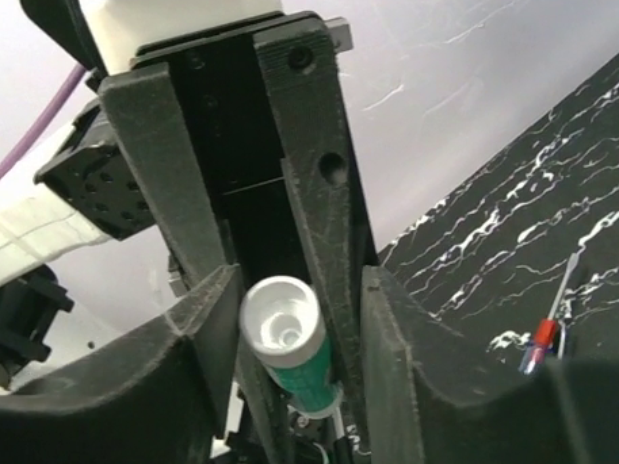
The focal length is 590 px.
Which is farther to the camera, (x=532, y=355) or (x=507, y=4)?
(x=507, y=4)

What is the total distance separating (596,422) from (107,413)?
4.7cm

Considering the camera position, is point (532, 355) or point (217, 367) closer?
point (217, 367)

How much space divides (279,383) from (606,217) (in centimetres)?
50.9

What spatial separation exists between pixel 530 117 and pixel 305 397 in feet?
2.178

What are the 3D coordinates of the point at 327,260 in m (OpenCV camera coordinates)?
(0.005, 0.008, 0.171)

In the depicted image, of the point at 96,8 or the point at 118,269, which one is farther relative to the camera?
the point at 118,269

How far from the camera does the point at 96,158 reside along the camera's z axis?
0.950 feet

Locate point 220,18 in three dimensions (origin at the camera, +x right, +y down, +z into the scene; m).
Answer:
(-0.028, -0.066, 0.180)

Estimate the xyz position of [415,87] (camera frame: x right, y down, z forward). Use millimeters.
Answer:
(134, -183, 730)

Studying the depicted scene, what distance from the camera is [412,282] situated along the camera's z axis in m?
0.723

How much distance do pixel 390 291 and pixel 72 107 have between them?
0.674 m

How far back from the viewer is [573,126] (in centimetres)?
66.7

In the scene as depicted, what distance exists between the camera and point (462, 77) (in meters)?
0.730

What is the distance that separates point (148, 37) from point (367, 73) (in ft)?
1.849

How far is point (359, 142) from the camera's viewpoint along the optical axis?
0.766 m

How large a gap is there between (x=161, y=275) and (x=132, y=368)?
0.800 metres

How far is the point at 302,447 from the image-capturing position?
64.5 centimetres

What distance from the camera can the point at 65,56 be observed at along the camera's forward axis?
67.4cm

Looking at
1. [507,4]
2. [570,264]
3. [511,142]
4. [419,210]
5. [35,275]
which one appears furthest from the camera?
[419,210]

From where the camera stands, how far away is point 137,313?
2.928 feet

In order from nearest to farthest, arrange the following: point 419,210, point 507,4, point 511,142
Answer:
1. point 507,4
2. point 511,142
3. point 419,210

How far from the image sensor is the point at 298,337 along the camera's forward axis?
0.140 metres
